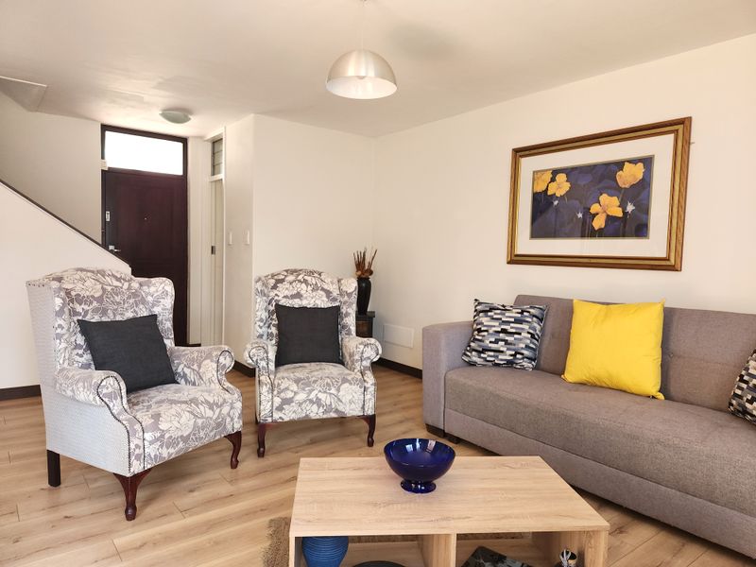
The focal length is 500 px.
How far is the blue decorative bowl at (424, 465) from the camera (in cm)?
177.8
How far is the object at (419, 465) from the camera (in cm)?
177.8
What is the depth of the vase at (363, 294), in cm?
516.6
